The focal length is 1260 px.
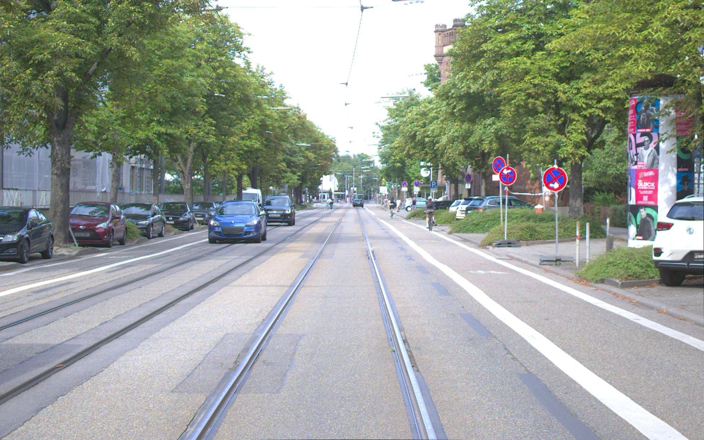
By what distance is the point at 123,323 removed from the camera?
49.3 feet

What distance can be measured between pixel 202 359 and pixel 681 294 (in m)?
11.2

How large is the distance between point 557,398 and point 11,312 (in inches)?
366

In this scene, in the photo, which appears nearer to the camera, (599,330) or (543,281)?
(599,330)

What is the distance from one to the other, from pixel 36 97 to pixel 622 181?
108 ft

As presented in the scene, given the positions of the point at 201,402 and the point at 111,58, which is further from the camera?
the point at 111,58

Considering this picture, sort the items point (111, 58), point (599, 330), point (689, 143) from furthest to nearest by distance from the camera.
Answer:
point (111, 58) > point (689, 143) > point (599, 330)

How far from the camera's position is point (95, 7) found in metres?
34.7

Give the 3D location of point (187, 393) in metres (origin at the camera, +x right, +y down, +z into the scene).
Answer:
(-1.26, 1.37, 9.76)

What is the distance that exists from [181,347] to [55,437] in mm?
4748

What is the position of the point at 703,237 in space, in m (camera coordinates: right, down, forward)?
(6.02, 0.37, 21.34)

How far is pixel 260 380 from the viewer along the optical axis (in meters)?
10.3

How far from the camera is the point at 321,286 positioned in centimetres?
2189

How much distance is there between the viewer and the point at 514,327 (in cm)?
1513

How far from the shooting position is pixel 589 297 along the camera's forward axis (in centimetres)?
2032

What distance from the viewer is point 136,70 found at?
40.2 m

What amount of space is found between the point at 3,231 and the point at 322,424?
78.8 ft

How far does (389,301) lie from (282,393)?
28.5ft

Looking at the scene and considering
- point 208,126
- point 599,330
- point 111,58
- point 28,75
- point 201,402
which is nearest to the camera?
point 201,402

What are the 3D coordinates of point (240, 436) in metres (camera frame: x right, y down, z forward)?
(-0.69, 1.39, 7.96)

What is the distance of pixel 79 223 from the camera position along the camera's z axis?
3779cm

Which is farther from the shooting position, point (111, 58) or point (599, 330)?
point (111, 58)

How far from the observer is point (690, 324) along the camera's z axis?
16.2m
